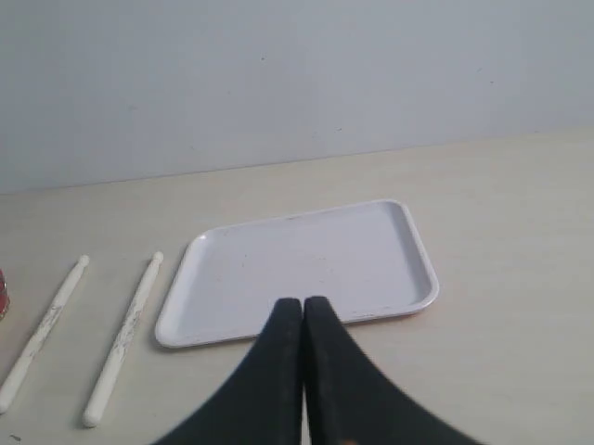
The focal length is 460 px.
1. depth from camera for point (55, 422)
36.9 cm
2. depth from camera for point (66, 59)
69.6 cm
3. depth from camera for point (375, 97)
64.4 cm
4. depth from camera for point (463, 336)
35.4 cm
5. depth from camera for point (144, 218)
65.8 cm
6. depth from camera for point (449, 62)
60.1 cm
7. Checking: how far is point (561, 312) from my camera right now?
35.3 cm
